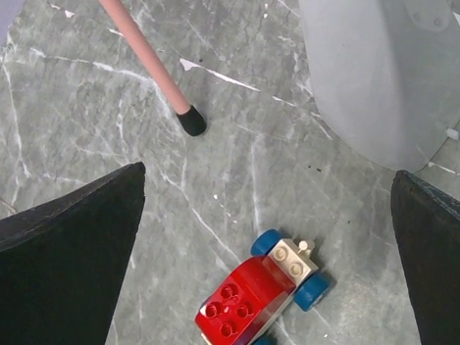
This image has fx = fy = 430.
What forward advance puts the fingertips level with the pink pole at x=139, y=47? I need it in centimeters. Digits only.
17.7
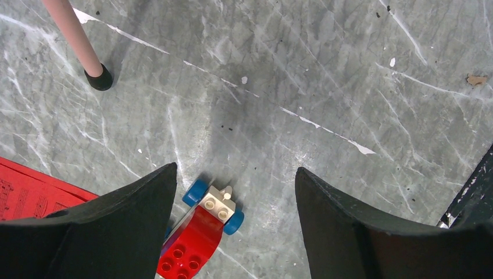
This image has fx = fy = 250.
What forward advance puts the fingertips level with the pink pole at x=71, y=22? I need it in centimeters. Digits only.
7.5
